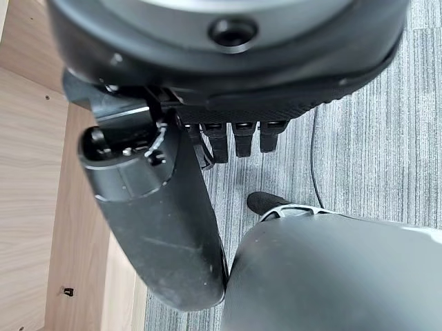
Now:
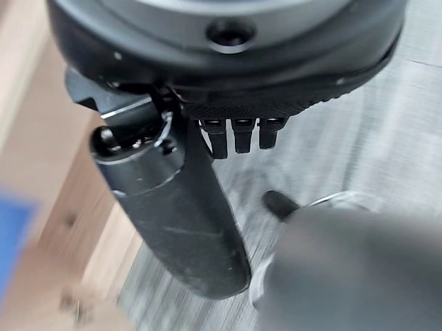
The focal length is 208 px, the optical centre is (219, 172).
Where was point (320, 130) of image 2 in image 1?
hidden
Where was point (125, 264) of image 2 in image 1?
[138, 317]
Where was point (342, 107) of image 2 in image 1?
hidden
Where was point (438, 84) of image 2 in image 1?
hidden
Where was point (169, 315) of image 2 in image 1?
out of view
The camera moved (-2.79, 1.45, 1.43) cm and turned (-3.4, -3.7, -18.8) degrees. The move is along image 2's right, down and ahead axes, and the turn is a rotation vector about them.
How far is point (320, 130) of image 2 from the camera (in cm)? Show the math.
Match in image 1: hidden, so can't triangulate
Depth by eye ~ 54.3 cm
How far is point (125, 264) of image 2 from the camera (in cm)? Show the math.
Match in image 1: (138, 317)
Lens distortion: small
Corrected for the turn = (138, 317) rotated by (3.4, 3.7, 18.8) degrees = (118, 267)
Disparity in x = 118 - 125 = -7 px, too small to triangulate
Depth by eye ~ 59.5 cm
